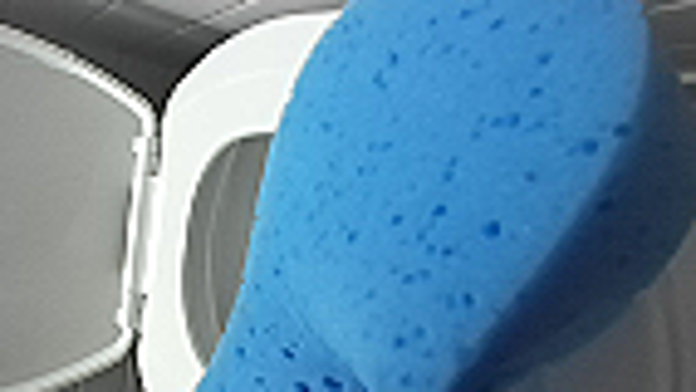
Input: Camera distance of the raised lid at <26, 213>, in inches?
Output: 15.9
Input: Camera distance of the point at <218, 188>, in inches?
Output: 16.5
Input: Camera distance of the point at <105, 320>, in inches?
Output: 17.4
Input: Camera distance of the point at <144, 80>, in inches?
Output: 29.1
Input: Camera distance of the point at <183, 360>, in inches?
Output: 15.5
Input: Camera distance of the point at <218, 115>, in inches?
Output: 15.0
